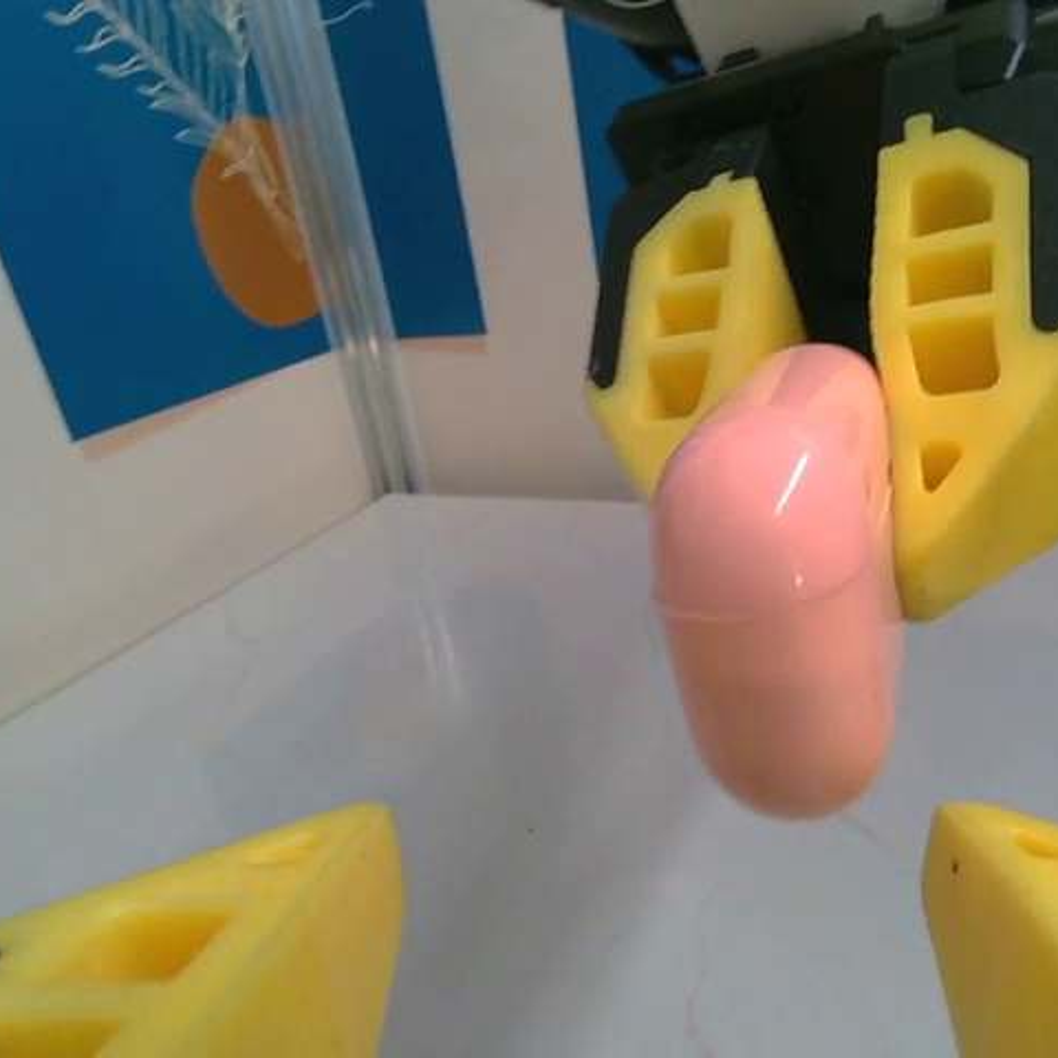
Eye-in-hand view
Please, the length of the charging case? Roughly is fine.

49 millimetres

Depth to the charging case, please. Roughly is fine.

77 millimetres

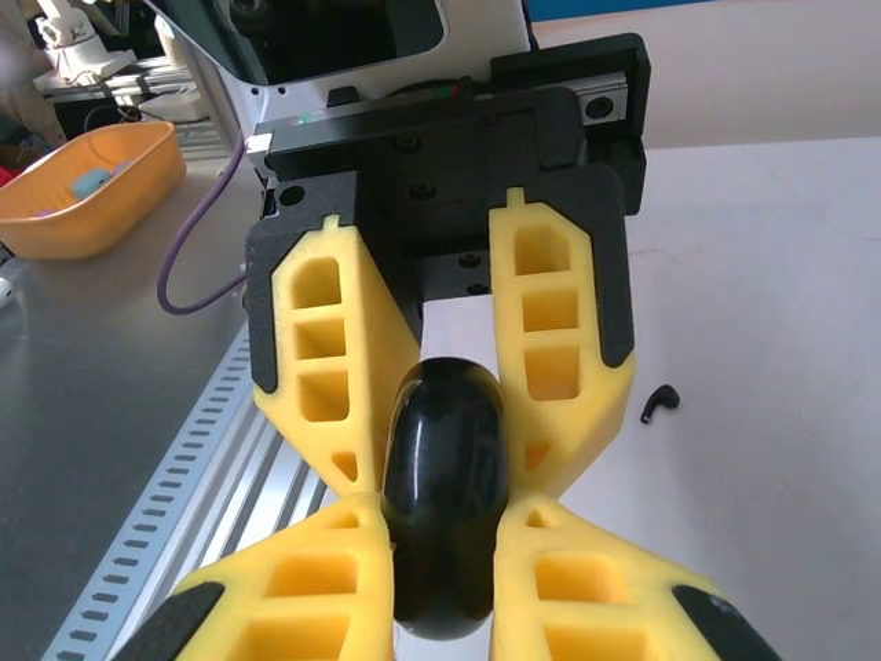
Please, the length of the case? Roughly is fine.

44 millimetres

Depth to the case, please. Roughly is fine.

80 millimetres

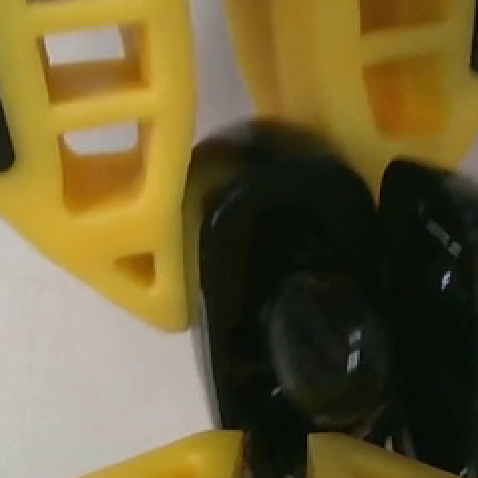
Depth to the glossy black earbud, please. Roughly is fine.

78 millimetres

